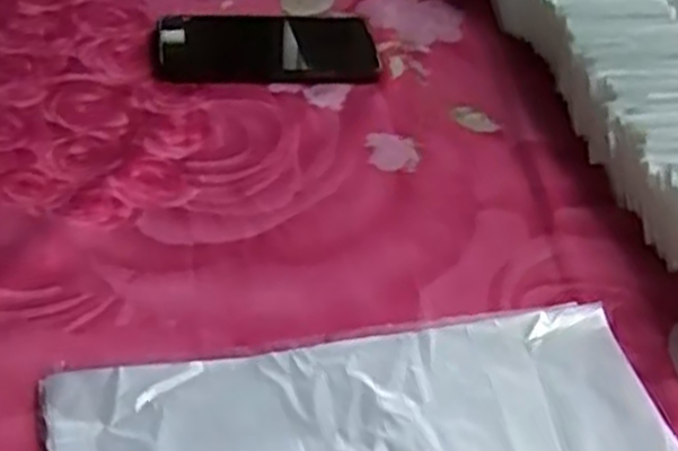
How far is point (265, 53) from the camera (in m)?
0.63
